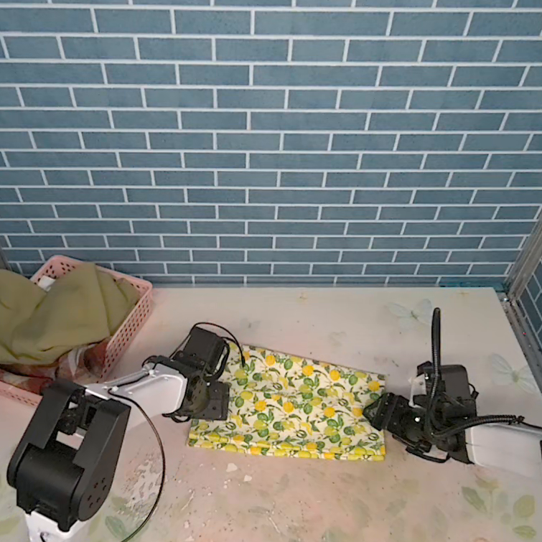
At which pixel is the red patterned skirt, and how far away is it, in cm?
(82, 364), 94.6 cm
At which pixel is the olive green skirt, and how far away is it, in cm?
(11, 318), 108.8 cm
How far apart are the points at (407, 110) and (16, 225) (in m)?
0.824
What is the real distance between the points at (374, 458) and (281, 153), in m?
0.598
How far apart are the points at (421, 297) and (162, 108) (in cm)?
70.9
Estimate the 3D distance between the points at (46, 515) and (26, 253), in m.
0.799
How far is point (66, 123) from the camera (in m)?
0.964
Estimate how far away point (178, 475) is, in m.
0.939
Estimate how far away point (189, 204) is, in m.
1.108
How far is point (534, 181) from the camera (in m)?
1.069
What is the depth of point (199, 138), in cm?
99.0
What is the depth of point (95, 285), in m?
1.066
